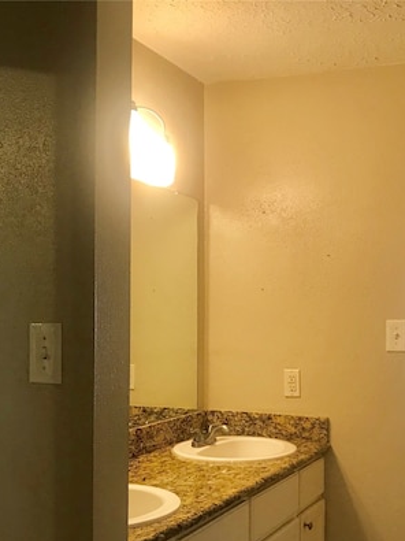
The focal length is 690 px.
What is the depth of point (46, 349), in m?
1.232
